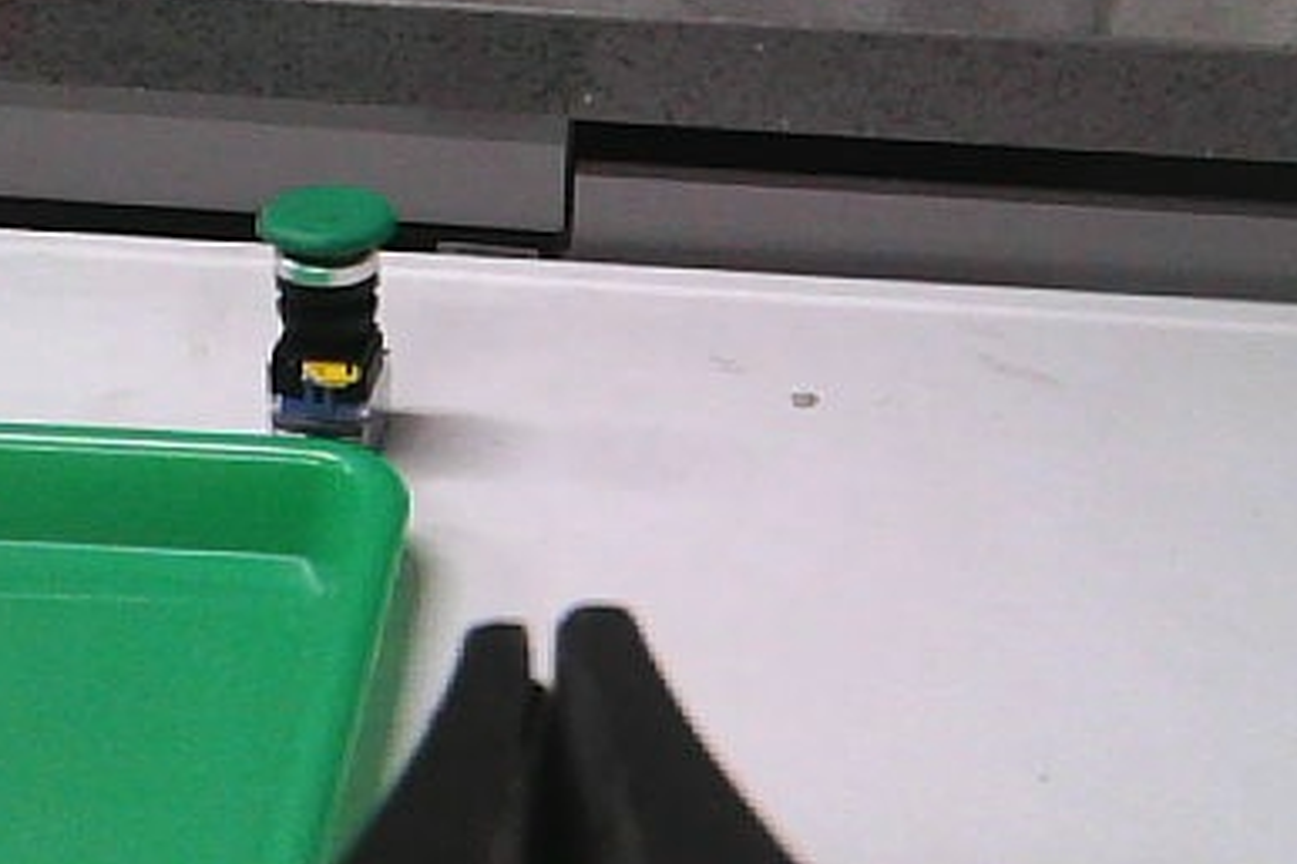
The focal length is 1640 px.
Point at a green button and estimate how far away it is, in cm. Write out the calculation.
Location: (327, 220)
Edge pixels: (260, 223), (394, 223)
Span in the image = 394 - 260 = 134 px
Real span ~ 3.7 cm
Depth = focal length * real span / span in the image = 1640 * 3.7 / 134 = 45.3 cm
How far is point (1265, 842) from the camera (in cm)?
36.5
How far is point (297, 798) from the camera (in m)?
0.342
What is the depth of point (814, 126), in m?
0.586
